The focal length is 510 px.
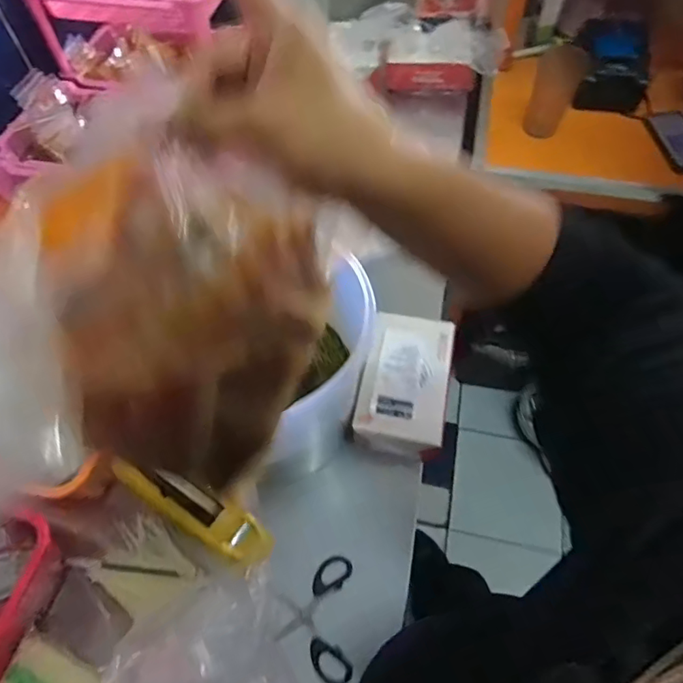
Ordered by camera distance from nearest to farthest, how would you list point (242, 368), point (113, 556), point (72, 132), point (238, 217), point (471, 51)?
point (238, 217)
point (242, 368)
point (113, 556)
point (72, 132)
point (471, 51)

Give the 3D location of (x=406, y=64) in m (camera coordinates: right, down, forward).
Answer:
(0.140, -0.597, 1.093)

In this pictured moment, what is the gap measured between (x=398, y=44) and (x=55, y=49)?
2.174ft

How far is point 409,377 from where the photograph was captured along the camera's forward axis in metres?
0.678

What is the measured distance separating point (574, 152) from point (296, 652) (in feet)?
3.411

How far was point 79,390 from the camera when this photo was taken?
0.874ft

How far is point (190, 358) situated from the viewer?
264 millimetres

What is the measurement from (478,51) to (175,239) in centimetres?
102.1

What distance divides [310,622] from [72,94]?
87.9 cm

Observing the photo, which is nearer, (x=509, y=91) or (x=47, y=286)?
(x=47, y=286)

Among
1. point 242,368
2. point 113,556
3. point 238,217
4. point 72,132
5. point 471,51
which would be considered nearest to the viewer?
point 238,217

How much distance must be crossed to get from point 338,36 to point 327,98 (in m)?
1.068

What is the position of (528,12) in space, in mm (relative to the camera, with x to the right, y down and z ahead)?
(420, -741, 1145)

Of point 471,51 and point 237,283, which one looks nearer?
point 237,283

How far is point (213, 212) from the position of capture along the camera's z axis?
25.1cm

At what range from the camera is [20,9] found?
30.29 inches

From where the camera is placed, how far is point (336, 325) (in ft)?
2.384

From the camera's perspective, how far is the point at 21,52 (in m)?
0.791

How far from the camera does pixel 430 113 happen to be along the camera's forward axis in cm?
113.9

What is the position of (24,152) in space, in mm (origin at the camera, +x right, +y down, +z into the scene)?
(-497, -296, 778)

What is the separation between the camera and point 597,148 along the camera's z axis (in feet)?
3.414

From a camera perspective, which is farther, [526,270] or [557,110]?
[557,110]

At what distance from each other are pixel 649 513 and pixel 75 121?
941mm
